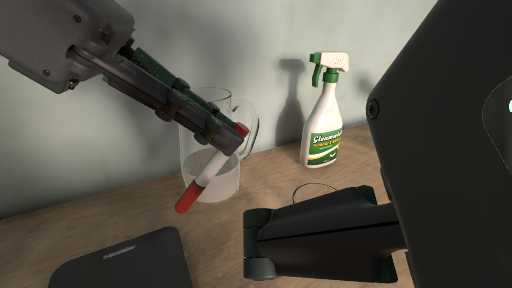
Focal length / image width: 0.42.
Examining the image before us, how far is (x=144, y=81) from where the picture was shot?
17.6cm

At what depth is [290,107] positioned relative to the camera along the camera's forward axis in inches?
24.58

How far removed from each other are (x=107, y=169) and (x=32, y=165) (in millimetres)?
115

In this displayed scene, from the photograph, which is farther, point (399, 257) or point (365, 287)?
point (399, 257)

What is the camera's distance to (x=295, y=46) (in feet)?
1.81

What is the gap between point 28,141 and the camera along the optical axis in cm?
38.9

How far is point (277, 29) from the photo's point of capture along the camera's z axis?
0.51 m

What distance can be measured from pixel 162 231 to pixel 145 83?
0.28 meters

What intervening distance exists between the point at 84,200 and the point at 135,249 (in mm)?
214

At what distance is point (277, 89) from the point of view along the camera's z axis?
580mm

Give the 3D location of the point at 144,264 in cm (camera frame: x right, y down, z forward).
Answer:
(-15.9, 17.2, 31.8)

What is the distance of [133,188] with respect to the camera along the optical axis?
1.619ft

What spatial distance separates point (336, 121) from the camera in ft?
1.71

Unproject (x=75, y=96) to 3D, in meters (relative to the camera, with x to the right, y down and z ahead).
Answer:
(-0.318, -0.084, 0.393)

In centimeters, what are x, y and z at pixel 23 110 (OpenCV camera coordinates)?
(-38.5, -5.5, 36.9)

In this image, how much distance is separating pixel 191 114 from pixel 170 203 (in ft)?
1.03

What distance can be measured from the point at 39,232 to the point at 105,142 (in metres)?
0.18

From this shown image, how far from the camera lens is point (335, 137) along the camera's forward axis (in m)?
0.54

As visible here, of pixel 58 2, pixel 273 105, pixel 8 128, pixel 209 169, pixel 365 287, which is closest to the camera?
pixel 58 2

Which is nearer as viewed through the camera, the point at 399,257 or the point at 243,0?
the point at 399,257

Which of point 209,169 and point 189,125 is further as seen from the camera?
point 209,169

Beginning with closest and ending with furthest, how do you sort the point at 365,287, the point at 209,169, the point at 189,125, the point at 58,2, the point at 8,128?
the point at 58,2 < the point at 189,125 < the point at 209,169 < the point at 365,287 < the point at 8,128

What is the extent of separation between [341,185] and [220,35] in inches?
16.34
